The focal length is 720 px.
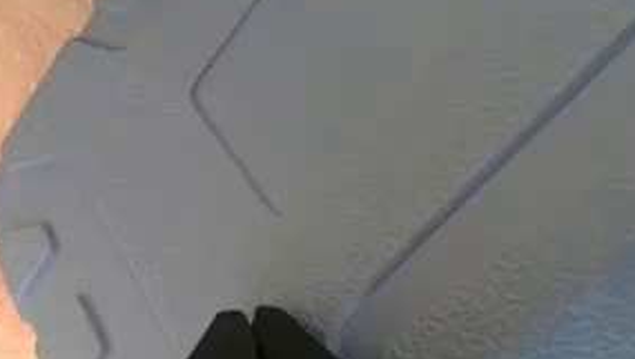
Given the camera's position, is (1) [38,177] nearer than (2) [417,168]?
No

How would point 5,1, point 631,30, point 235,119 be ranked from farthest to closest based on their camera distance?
point 5,1, point 235,119, point 631,30

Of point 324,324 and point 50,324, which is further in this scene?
point 50,324

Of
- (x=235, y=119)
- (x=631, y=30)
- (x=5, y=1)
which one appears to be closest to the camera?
(x=631, y=30)

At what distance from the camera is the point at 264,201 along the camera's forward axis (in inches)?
4.55

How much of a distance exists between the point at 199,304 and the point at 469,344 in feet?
0.152

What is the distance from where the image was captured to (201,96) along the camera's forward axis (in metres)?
0.128

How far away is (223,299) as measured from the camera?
116 mm

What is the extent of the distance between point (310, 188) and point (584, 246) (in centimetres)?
3.9

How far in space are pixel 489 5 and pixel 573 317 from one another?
4.2 cm

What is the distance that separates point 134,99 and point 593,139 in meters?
0.082

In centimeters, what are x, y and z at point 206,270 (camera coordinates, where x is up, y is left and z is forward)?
(-1.5, 1.9, 11.9)

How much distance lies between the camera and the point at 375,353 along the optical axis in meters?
0.099

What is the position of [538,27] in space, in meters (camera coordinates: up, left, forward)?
(0.019, -0.027, 0.098)

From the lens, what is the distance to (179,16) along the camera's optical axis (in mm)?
135

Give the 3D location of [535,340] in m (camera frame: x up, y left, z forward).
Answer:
(-0.019, -0.026, 0.090)

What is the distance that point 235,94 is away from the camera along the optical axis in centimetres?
12.4

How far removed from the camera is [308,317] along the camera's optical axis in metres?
0.106

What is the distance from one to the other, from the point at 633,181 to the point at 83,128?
10.2 cm

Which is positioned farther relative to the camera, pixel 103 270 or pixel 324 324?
pixel 103 270

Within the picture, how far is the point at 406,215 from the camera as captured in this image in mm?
102

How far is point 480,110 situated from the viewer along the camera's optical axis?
100 mm

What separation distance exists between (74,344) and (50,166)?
40 mm
